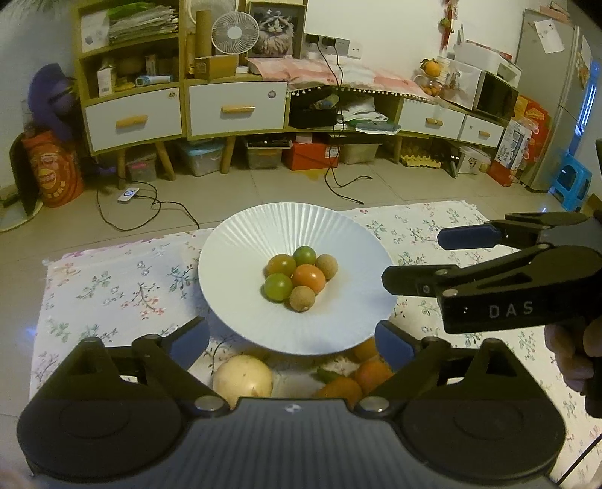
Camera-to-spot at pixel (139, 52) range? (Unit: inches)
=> 28.2in.
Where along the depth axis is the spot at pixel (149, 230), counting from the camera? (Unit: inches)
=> 32.7in.
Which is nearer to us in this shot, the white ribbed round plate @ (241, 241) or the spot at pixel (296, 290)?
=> The spot at pixel (296, 290).
